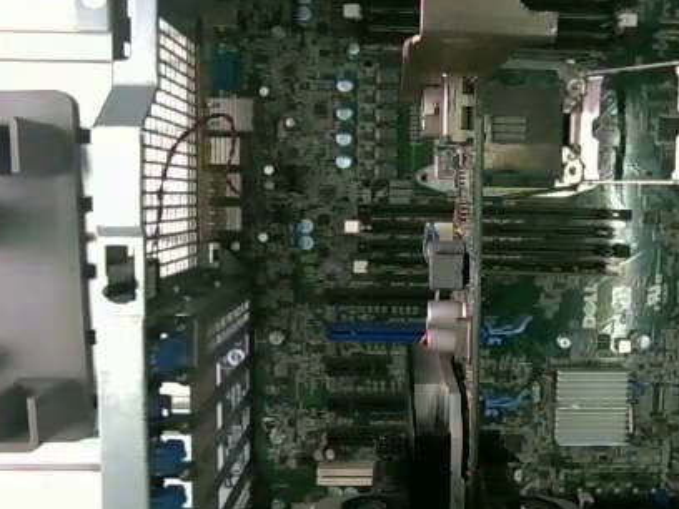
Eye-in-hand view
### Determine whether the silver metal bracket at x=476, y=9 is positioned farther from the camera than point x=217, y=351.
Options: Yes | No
No

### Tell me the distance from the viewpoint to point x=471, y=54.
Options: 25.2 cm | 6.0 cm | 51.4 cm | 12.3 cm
12.3 cm

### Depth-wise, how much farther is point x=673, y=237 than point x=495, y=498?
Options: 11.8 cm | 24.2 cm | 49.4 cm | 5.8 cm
24.2 cm

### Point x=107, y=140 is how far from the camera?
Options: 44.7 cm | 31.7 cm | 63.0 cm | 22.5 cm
22.5 cm

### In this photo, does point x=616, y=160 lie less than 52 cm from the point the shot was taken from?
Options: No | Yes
Yes

